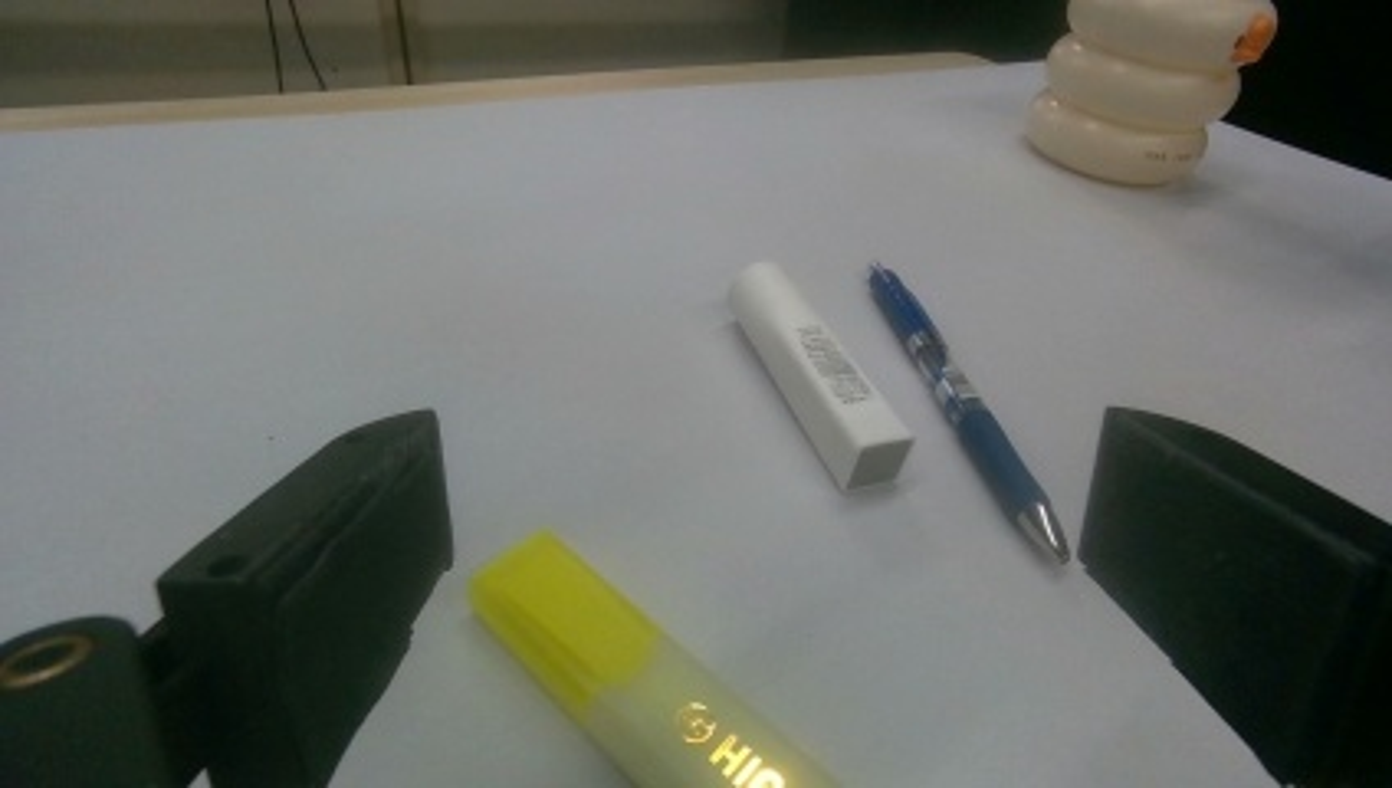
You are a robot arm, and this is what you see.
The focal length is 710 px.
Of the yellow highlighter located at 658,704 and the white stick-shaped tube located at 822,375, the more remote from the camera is the white stick-shaped tube.
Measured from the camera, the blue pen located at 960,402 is 22.6 cm away.
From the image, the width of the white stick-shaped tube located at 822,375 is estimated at 2.2 cm.
